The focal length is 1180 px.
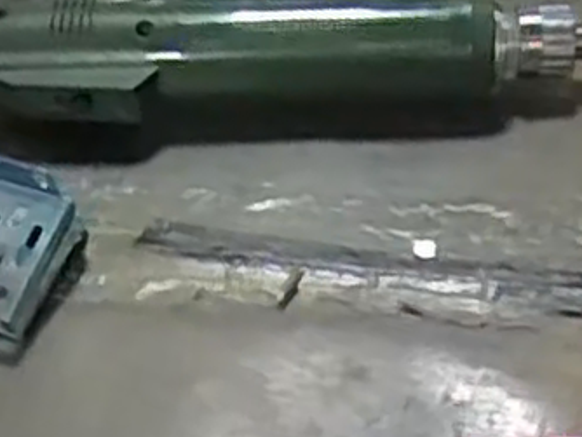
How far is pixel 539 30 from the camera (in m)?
0.408

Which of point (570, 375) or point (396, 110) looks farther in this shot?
point (396, 110)

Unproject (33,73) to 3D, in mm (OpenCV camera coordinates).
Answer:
(-90, -51, 409)

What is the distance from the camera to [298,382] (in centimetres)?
34.3

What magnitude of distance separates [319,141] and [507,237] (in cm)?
7.7

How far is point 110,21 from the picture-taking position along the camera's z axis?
41.4 cm

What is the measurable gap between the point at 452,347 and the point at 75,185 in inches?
5.69

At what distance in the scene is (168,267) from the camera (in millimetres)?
377

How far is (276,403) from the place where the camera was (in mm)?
339

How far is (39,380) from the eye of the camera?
0.352m

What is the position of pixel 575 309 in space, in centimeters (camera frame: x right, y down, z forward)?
(8.5, 2.7, 35.5)

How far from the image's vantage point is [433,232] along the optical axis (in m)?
0.381

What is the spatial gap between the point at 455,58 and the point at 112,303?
0.146m

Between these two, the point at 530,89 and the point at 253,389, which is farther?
the point at 530,89

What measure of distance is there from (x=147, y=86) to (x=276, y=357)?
0.377 feet

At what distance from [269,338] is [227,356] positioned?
14 mm

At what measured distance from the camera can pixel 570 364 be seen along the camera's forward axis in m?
0.342

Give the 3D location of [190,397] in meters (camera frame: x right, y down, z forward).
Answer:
(-0.029, 0.052, 0.342)

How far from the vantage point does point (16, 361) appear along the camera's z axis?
358 mm

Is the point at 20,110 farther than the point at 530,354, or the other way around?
the point at 20,110

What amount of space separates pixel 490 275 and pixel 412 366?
41 millimetres
